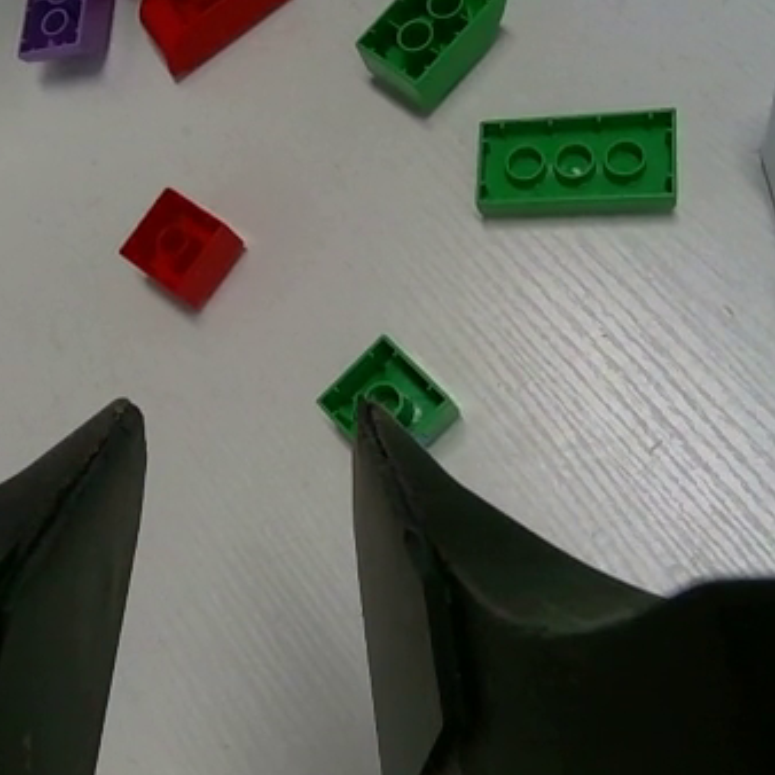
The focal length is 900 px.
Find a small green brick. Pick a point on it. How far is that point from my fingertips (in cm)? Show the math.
Where the fingertips would meet: pixel (246, 423), depth ≈ 14.9 cm
Small green brick: pixel (384, 377), depth ≈ 29.9 cm
Ahead = object depth - fingertip depth = 29.9 - 14.9 = 15.0 cm
Right of the fingertips ≈ 3.9 cm
Down from the fingertips ≈ 0.1 cm
Total distance = sqrt(ahead^2 + right^2 + down^2) = sqrt(15.0^2 + 3.9^2 + 0.1^2) = 15.5 cm
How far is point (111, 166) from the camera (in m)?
0.38
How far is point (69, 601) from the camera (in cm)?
9.8
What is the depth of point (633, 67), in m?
0.31
